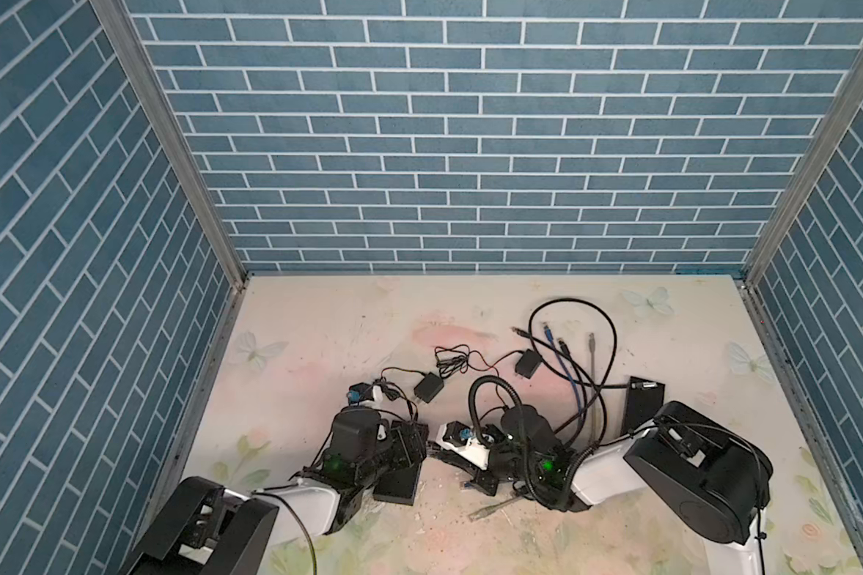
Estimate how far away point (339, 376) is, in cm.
106.5
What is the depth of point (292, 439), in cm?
97.4
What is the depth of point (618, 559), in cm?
84.9
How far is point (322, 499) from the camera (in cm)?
63.8
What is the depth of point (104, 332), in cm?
82.2
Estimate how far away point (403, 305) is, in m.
1.181
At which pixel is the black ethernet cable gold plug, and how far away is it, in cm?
(531, 337), 111.6 cm
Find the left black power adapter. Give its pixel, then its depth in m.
(431, 386), 1.030 m
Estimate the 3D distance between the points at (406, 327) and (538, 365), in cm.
29.1
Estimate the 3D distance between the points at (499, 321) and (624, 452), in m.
0.610
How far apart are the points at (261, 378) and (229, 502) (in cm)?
59.3
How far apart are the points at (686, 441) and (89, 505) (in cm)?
83.1
